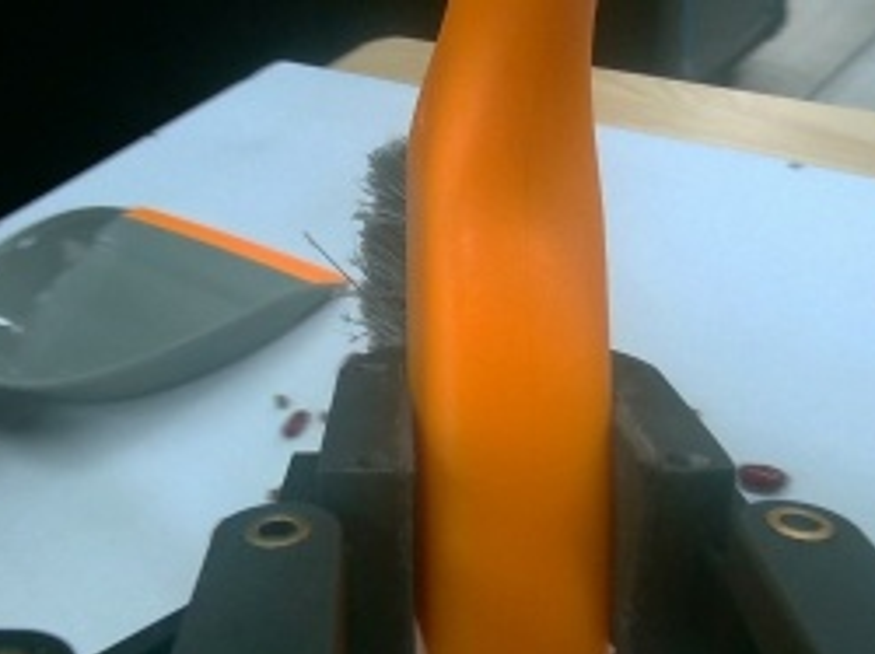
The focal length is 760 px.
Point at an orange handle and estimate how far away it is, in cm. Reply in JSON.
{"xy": [505, 295], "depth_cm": 7.7}
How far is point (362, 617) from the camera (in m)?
0.078
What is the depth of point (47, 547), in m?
0.285
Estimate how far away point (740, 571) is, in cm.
7.0
